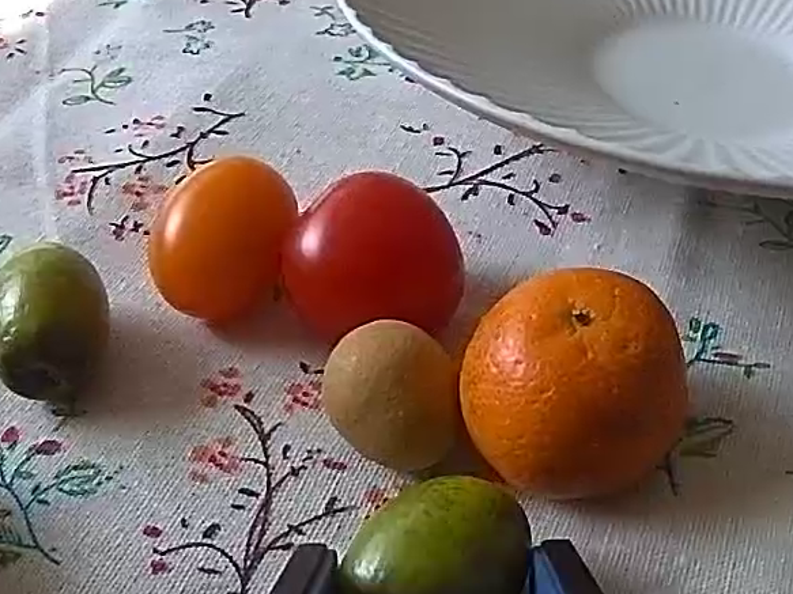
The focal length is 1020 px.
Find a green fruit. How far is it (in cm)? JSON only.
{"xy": [427, 583], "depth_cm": 14.4}
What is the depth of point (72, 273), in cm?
20.1
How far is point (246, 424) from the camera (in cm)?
20.2
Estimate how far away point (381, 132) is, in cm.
27.0
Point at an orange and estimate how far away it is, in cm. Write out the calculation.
Pixel: (571, 369)
Endpoints: (560, 271), (585, 496)
Size in the image = √((585 − 560)² + (496 − 271)²) = 226 px
True size ≈ 4.1 cm
Distance from the camera = focal length × true size ÷ size in the image = 1020 × 4.1 ÷ 226 = 18.5 cm
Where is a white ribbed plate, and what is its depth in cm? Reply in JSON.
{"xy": [737, 25], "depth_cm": 30.6}
